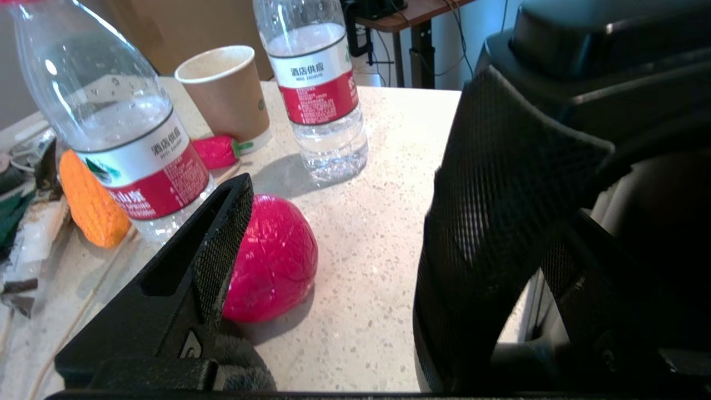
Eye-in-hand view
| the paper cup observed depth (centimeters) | 33 |
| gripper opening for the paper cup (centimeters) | 7 |
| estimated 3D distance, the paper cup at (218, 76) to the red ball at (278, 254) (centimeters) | 21 |
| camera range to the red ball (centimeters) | 20 |
